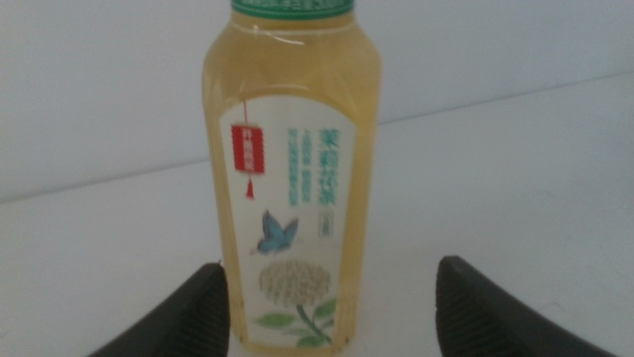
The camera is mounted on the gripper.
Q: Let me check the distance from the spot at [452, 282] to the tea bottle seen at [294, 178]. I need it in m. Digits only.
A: 0.063
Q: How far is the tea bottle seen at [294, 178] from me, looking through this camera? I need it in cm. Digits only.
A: 14.8
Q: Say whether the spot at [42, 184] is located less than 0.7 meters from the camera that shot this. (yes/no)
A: Yes.
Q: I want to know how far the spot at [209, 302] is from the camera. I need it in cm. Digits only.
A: 9.9
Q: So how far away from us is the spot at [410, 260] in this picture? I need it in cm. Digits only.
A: 25.8
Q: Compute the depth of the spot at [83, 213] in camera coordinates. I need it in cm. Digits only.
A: 28.3
